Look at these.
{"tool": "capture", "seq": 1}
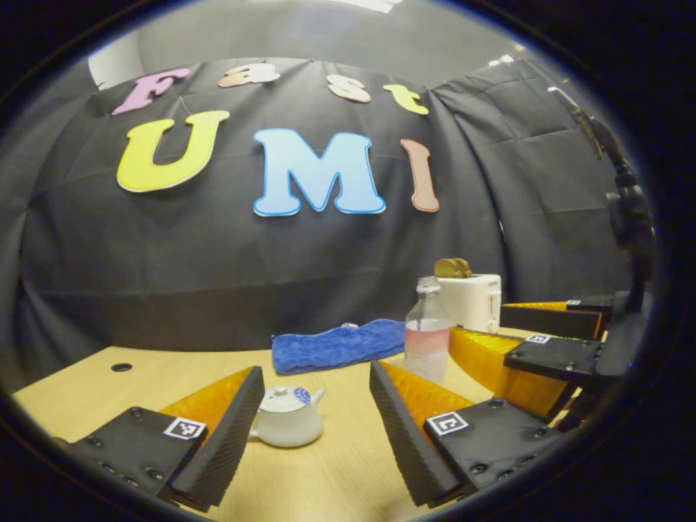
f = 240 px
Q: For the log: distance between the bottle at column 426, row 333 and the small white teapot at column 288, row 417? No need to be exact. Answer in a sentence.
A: The straight-line distance between the bottle at column 426, row 333 and the small white teapot at column 288, row 417 is 20 cm.
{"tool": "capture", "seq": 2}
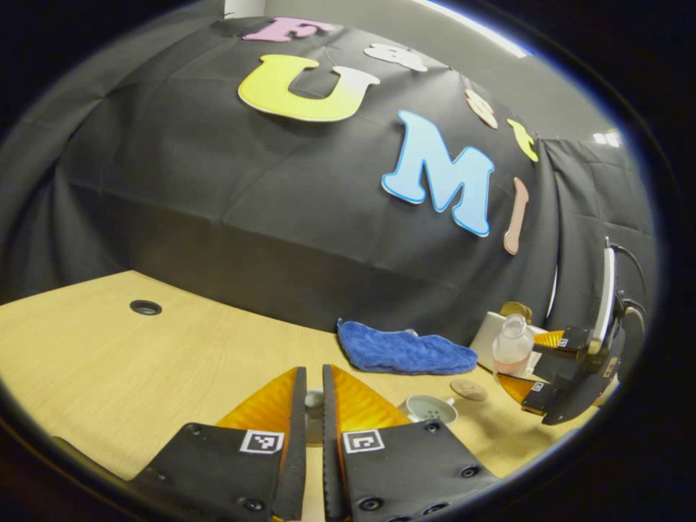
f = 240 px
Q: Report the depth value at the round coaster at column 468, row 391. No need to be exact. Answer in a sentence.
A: The round coaster at column 468, row 391 sits 34 cm from the camera.
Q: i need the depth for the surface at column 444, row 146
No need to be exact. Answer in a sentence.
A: The distance between the camera and the surface at column 444, row 146 comes out to 57 cm.
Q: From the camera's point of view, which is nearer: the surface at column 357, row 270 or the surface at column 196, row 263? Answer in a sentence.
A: Between the surface at column 196, row 263 and the surface at column 357, row 270, the nearer to the camera turns out to be the surface at column 196, row 263.
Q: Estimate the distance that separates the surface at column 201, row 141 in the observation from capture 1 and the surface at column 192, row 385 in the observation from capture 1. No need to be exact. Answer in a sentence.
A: The surface at column 192, row 385 in the observation from capture 1 lies at a distance from the surface at column 201, row 141 in the observation from capture 1 of about 71 cm.
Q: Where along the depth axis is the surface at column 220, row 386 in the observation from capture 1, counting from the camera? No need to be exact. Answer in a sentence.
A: The surface at column 220, row 386 in the observation from capture 1 appears at a camera distance of 9 cm.
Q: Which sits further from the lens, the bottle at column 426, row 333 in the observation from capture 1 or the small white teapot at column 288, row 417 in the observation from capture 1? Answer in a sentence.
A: Looking at the small white teapot at column 288, row 417 in the observation from capture 1 and the bottle at column 426, row 333 in the observation from capture 1, the one further back is the bottle.
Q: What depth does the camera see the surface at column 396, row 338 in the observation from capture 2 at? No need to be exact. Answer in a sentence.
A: Measured from the camera, the surface at column 396, row 338 in the observation from capture 2 is 51 cm away.
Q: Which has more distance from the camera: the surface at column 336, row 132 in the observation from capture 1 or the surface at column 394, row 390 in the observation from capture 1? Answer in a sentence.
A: Between the surface at column 394, row 390 in the observation from capture 1 and the surface at column 336, row 132 in the observation from capture 1, the greater distance from the camera belongs to the surface at column 336, row 132 in the observation from capture 1.
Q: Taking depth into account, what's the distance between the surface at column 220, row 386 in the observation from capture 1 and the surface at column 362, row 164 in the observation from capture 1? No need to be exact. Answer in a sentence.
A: From the surface at column 220, row 386 in the observation from capture 1 to the surface at column 362, row 164 in the observation from capture 1 it is 73 cm.
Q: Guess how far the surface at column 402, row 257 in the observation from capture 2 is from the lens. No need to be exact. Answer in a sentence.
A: From the lens, the surface at column 402, row 257 in the observation from capture 2 is about 55 cm away.
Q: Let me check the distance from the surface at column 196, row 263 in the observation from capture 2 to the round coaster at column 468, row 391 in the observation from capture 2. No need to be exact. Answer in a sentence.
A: The real-world distance between the surface at column 196, row 263 in the observation from capture 2 and the round coaster at column 468, row 391 in the observation from capture 2 is approximately 63 cm.
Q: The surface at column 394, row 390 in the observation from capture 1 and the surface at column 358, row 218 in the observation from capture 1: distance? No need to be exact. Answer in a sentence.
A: The estimated distance from the surface at column 358, row 218 in the observation from capture 1 to the surface at column 394, row 390 in the observation from capture 1 is 60 cm.
